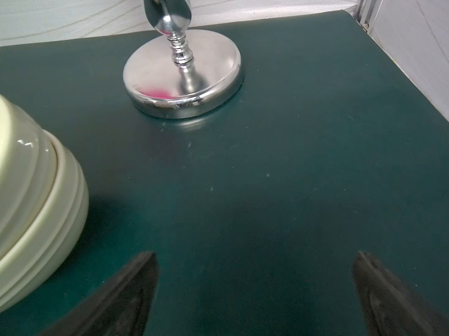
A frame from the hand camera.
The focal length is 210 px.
Q1. Tell me the sideways distance I'd have to cover to line up with the top cream bowl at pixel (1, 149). Report lengths in m.
A1. left: 0.119m

Q2. how far ahead along the gripper direction is the top cream bowl
Report lengths in m.
A2. approx. 0.025m

